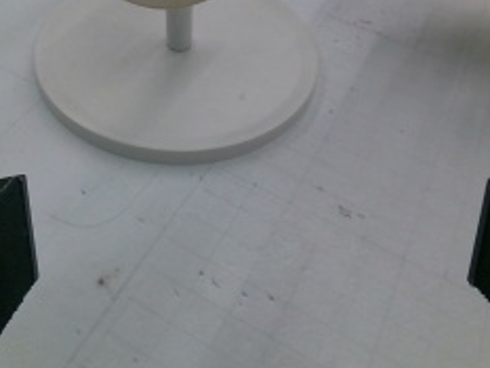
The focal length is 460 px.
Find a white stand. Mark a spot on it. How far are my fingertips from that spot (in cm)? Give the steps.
Where the fingertips would meet: at (247, 196), depth ≈ 11.2 cm
White stand: at (167, 106), depth ≈ 30.0 cm
Ahead = object depth - fingertip depth = 30.0 - 11.2 = 18.8 cm
Right of the fingertips ≈ -3.5 cm
Down from the fingertips ≈ -4.8 cm
Distance = √(ahead² + right² + down²) = √(18.8² + (-3.5)² + (-4.8)²) = 19.7 cm
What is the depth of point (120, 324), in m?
0.223
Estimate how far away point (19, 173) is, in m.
0.274
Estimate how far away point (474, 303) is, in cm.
24.4
